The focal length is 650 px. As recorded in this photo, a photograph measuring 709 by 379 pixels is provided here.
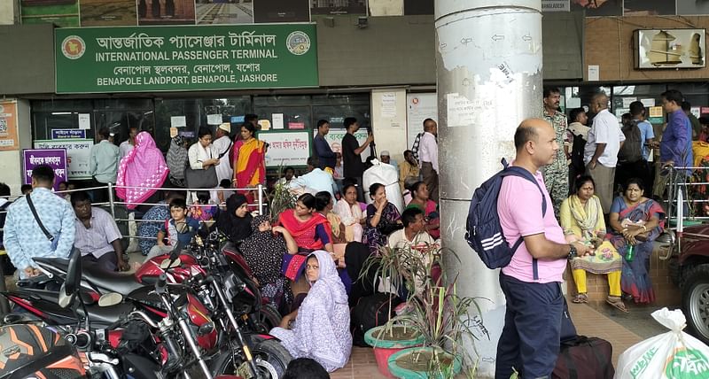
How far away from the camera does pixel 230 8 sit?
38.4ft

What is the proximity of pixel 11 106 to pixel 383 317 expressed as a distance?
8800 millimetres

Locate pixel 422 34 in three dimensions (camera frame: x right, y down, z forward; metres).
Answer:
(1.18, -2.70, 11.43)

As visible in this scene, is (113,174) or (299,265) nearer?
(299,265)

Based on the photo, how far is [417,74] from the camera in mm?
11461

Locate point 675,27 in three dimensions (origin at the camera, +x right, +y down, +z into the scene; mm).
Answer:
(5872, -2956, 11969)

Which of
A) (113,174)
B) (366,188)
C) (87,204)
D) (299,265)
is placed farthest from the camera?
(113,174)

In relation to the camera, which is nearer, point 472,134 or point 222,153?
point 472,134

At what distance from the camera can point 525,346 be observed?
3406mm

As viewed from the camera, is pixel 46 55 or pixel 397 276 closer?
pixel 397 276

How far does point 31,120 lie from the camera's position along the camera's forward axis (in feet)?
38.1

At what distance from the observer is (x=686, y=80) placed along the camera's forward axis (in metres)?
12.2

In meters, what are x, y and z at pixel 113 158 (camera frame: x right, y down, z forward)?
(-3.92, -0.50, 10.68)

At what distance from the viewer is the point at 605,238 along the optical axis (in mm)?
7105

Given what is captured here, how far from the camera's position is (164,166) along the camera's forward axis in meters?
9.73

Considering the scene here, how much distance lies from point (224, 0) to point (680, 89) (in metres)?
8.64

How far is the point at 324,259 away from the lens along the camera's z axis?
5.36 m

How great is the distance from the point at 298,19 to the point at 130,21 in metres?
2.93

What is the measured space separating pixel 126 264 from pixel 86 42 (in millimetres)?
4900

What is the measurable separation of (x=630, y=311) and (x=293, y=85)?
6.75 meters

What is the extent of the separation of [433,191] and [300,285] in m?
3.86

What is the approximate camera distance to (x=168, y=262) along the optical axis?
4.55 m

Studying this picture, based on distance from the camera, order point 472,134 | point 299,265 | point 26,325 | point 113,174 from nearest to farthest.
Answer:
point 26,325
point 472,134
point 299,265
point 113,174
